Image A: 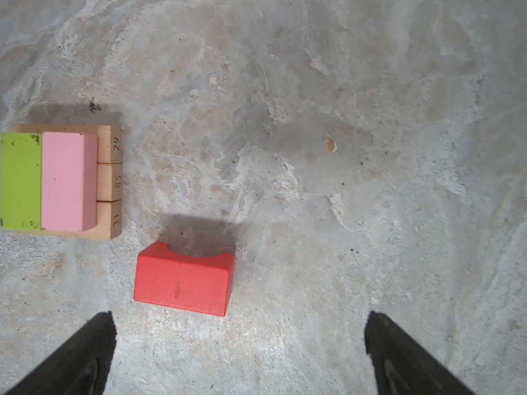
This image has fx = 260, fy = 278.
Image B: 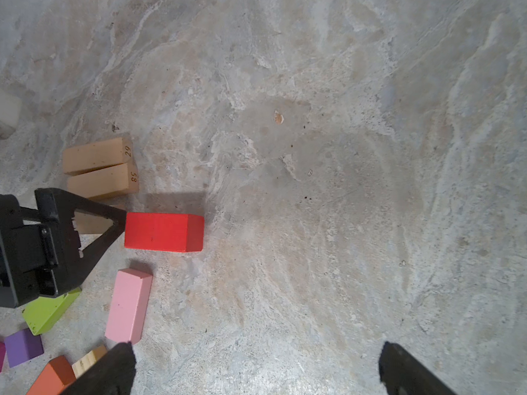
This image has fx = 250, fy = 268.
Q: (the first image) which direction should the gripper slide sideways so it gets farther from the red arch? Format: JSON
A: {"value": "right"}
